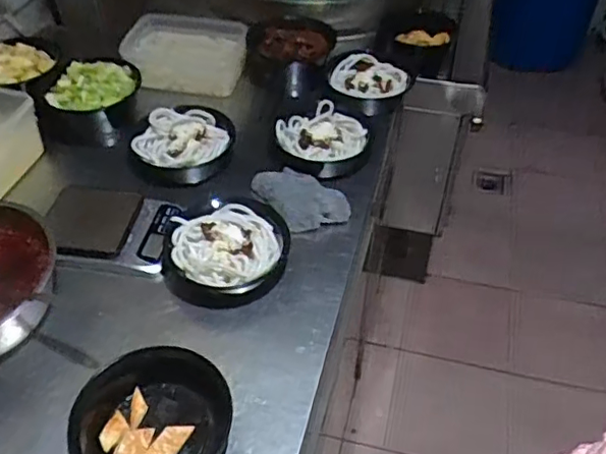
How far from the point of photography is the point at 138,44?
1243 millimetres

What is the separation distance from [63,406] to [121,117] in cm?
54.7

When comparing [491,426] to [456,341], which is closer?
[491,426]

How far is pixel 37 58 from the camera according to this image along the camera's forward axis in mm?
1128

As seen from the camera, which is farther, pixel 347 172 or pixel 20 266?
pixel 347 172

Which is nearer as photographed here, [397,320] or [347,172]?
[347,172]

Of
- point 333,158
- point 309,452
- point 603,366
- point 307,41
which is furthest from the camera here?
point 603,366

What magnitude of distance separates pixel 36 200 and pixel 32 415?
15.77 inches

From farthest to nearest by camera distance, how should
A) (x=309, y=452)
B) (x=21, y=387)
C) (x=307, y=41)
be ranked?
(x=309, y=452)
(x=307, y=41)
(x=21, y=387)

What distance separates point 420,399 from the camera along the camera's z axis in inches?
69.54

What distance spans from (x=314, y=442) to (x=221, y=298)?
91.4cm

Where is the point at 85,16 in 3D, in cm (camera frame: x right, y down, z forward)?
(-51.2, -49.4, 143.1)

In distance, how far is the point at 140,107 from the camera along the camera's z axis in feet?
3.722

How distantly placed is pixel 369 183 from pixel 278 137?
0.708 ft

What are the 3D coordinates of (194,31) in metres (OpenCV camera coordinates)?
(-0.221, -0.397, 1.231)

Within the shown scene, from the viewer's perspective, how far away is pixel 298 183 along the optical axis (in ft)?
3.331

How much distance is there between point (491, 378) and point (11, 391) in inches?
56.56

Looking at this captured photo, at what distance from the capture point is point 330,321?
32.57 inches

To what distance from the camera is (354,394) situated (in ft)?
5.607

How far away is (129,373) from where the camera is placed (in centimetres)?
74.2

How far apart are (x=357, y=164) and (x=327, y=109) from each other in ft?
0.381

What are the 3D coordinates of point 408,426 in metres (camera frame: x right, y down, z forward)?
(0.295, 0.555, 1.692)

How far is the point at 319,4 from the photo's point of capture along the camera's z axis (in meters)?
1.308
